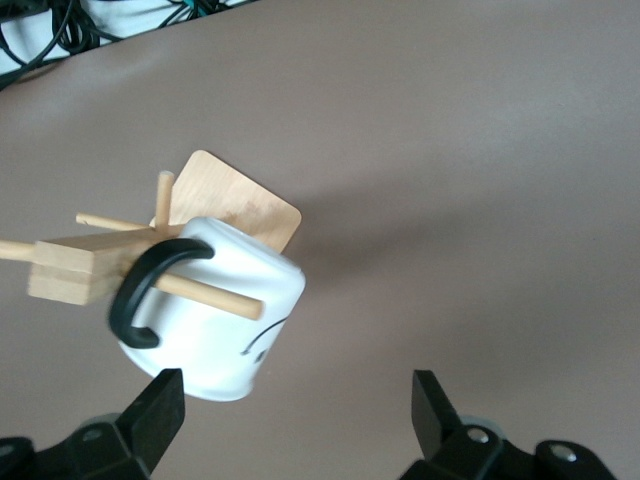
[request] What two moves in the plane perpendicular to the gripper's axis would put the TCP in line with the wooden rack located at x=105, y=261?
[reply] 97 mm to the left, 51 mm up
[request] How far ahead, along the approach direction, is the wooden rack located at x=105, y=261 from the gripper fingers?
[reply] 29 mm
